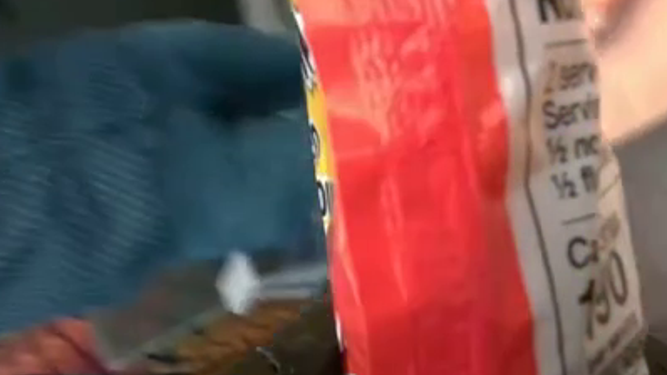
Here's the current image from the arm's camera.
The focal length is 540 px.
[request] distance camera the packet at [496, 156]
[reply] 6.0 cm from the camera.
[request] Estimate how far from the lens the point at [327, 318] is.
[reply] Looks like 8.4 cm.
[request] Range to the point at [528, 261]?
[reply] Around 5.9 cm.
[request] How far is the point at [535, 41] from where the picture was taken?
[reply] The camera is 6.0 cm from the point at [535, 41].
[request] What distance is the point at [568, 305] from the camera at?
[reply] Depth: 5.9 cm.
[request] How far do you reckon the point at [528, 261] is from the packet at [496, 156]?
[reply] ~1.2 cm
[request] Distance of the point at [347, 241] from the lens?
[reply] It's roughly 6.2 cm from the lens.
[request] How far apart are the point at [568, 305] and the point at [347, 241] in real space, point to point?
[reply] Just about 2.6 cm.
